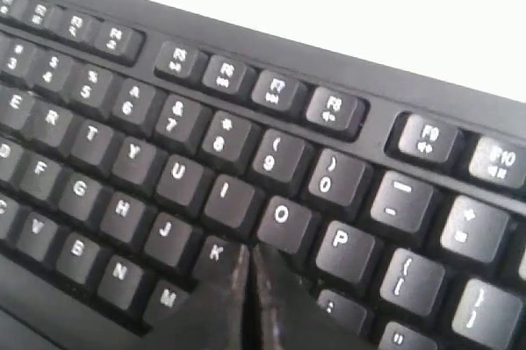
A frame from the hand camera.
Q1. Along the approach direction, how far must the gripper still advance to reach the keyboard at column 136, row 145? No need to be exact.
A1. Approximately 0.05 m

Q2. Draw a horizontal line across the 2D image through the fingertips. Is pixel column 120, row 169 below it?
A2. No

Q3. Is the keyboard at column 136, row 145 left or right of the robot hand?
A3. Left

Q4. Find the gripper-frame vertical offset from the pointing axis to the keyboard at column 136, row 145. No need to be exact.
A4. 0.03 m up

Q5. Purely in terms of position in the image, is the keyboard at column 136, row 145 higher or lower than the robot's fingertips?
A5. Higher

